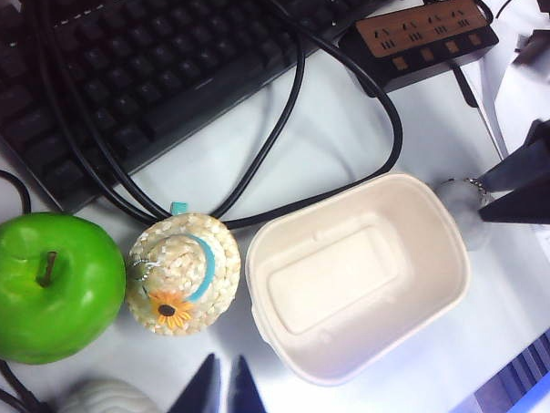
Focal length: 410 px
In a camera coordinate system whose z axis points into the scene, would the straw hat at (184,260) sit at a higher z than the power strip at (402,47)?
No
From the camera's perspective, should a hand pushing the power strip sideways toward the gripper start on its right or left side?
Right
Reading the photo as a north-up map, which of the power strip or the straw hat would you reach first when walking in from its northern edge?
The power strip
To set a sponge in the same half of the image as the straw hat, should the robot put it in the right or left half?
Left
Between saying the power strip is on the photo's right and saying it is on the photo's left, which is the mistake, the second or the first?
The second
Moving straight at a fixed speed, which of the power strip or the straw hat would take the camera more seconds to touch?
The power strip
